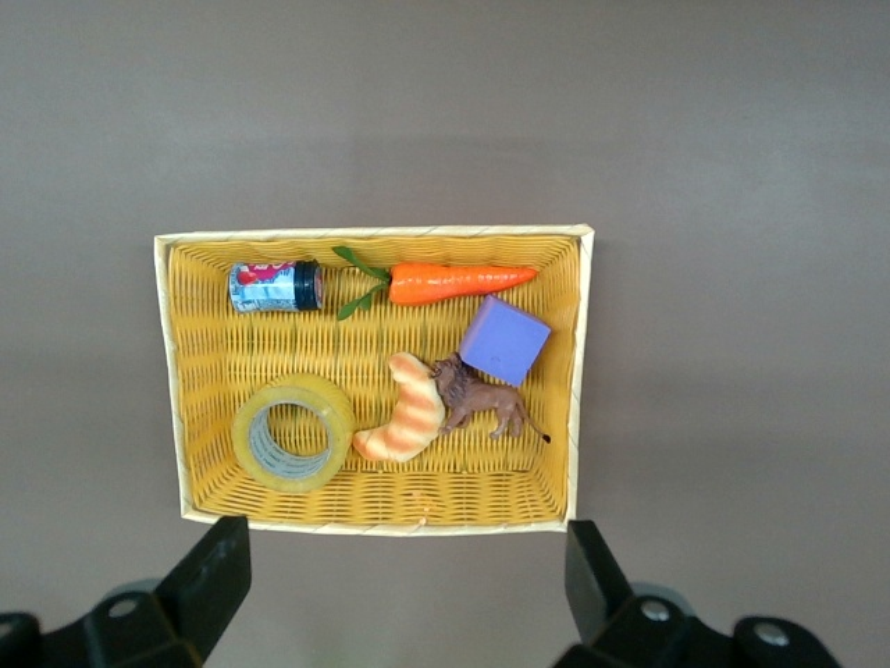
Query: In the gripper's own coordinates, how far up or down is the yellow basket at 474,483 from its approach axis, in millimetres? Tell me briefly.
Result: Go 139 millimetres down.
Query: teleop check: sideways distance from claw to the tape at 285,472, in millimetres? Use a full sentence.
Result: The sideways correction needed to align the end effector with the tape at 285,472 is 155 millimetres left.
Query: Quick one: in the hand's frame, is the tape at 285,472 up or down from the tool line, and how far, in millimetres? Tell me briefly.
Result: Go 127 millimetres down.
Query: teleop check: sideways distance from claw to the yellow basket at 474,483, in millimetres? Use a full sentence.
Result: The sideways correction needed to align the end effector with the yellow basket at 474,483 is 42 millimetres right.
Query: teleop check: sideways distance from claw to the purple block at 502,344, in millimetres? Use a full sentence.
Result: The sideways correction needed to align the end effector with the purple block at 502,344 is 63 millimetres right.
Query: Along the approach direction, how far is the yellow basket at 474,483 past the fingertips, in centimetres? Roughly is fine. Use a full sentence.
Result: To be level with the yellow basket at 474,483, the gripper must still advance 38 centimetres.
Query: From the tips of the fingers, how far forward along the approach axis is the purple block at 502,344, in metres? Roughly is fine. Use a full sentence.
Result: The remaining forward travel before the fingers are even with the purple block at 502,344 is 0.33 metres.
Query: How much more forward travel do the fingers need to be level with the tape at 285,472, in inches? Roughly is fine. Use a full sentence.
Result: Along the gripper's pointing direction, the tape at 285,472 lies ahead of the fingertips by 15 inches.
